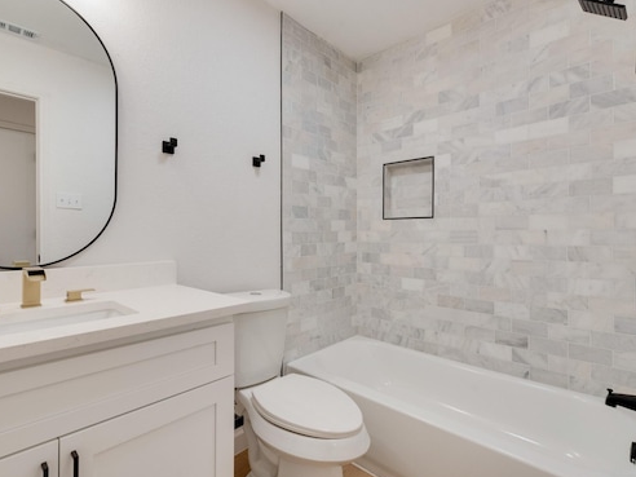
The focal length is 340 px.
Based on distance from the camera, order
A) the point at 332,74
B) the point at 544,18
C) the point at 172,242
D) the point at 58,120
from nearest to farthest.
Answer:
1. the point at 58,120
2. the point at 172,242
3. the point at 544,18
4. the point at 332,74

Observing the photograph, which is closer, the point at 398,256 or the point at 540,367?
the point at 540,367

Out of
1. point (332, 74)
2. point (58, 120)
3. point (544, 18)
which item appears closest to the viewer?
point (58, 120)

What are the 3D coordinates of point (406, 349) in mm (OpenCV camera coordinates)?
(563, 717, 2229)

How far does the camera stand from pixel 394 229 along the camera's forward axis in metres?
2.34

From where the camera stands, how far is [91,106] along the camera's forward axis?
121 centimetres

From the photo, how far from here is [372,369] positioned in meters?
2.26

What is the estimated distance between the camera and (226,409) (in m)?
1.01

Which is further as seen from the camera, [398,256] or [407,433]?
[398,256]

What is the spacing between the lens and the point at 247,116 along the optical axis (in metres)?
1.78

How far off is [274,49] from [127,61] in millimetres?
890

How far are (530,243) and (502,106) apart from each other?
0.76 meters

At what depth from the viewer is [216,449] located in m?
0.99

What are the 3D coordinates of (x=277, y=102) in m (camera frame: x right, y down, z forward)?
(-0.25, -0.80, 1.95)

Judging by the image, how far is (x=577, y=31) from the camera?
1.70 m

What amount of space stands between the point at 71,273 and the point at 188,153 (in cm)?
71

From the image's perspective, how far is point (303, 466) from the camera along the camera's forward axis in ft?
4.02

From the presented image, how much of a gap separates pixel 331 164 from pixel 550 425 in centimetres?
183

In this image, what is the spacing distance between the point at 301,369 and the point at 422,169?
148cm

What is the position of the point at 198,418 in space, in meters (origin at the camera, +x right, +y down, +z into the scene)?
(-0.34, 0.51, 0.94)

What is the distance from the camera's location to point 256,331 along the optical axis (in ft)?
4.87

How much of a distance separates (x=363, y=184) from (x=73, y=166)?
182cm

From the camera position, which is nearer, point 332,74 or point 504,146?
point 504,146
